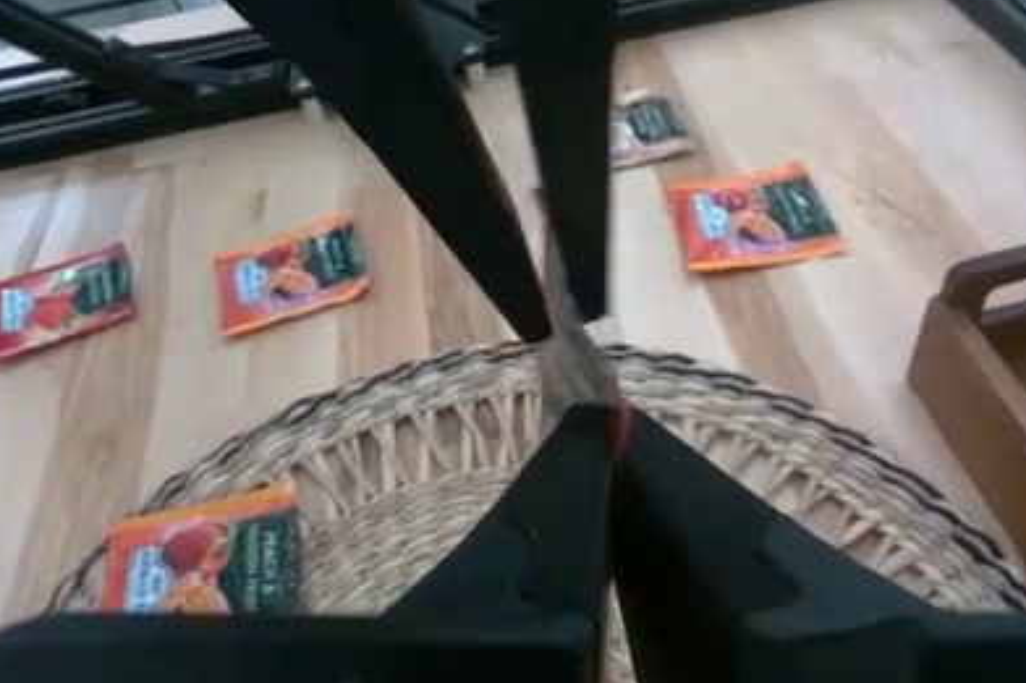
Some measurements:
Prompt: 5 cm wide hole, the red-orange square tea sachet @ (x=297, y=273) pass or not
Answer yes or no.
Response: no

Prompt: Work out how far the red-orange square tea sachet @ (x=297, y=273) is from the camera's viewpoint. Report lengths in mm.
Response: approximately 435 mm

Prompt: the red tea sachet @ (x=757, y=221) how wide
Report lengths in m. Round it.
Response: approximately 0.07 m

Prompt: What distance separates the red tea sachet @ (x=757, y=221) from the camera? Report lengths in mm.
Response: approximately 415 mm

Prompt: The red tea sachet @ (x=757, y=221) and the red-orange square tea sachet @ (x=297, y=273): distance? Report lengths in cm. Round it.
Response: approximately 23 cm

